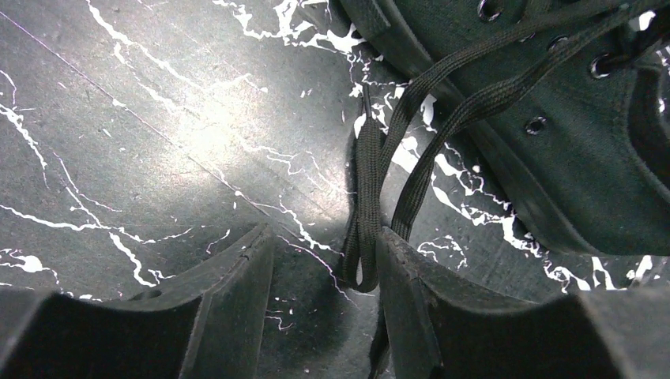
Projected onto the approach axis, the distance from the fingertips to the shoe comes to 3.8 centimeters.
Lining my fingers up with the shoe takes a sideways move of 8.5 centimeters right.
